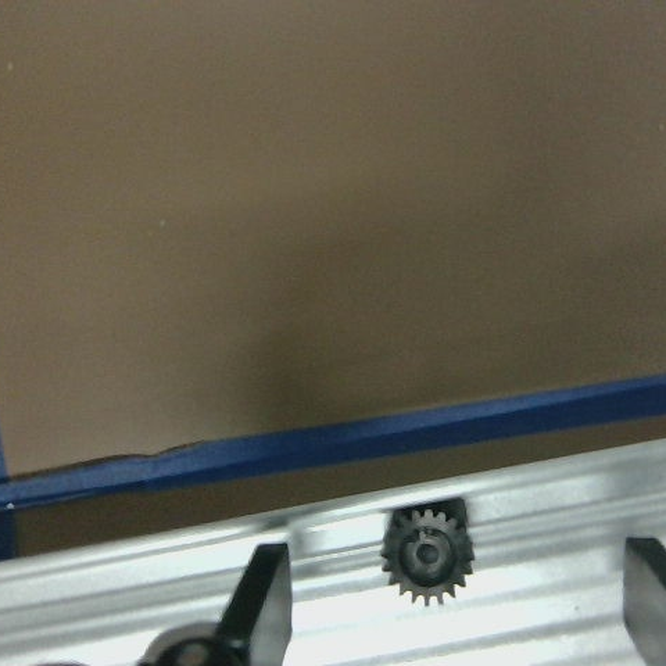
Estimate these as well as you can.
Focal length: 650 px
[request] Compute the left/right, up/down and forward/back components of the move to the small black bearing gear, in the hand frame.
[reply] 0.3 inches to the left; 0.4 inches up; 0.5 inches back.
